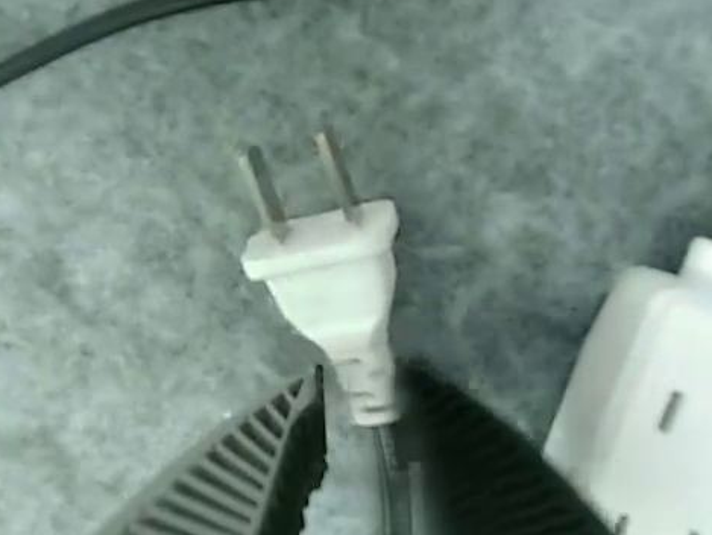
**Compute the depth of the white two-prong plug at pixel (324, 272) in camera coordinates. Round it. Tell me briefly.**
Approximately 0.10 meters.

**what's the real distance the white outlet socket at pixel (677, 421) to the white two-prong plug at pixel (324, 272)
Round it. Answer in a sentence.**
It comes to 0.06 meters.

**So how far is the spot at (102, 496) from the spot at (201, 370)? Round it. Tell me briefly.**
Just about 0.03 meters.

